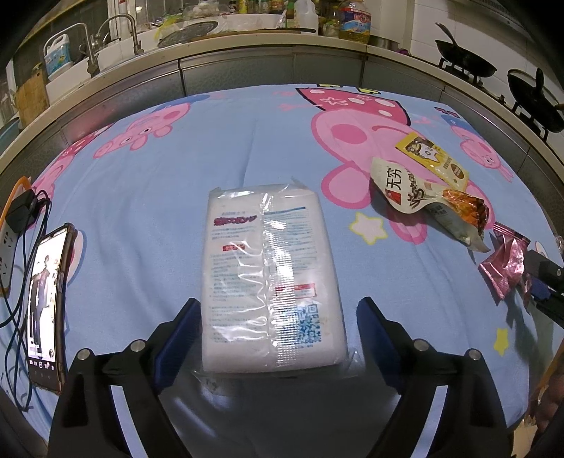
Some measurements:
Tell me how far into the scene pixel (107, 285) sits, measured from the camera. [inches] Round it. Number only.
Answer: 5
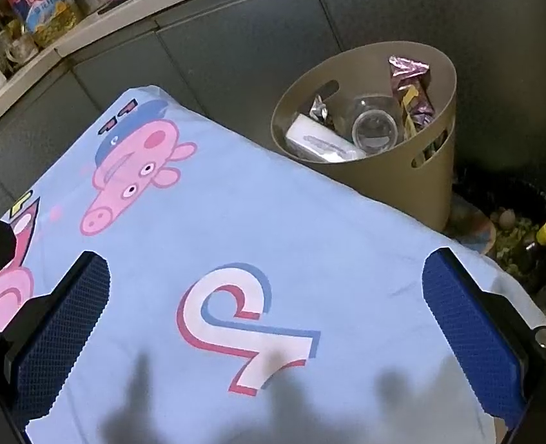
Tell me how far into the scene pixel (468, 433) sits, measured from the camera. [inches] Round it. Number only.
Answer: 7
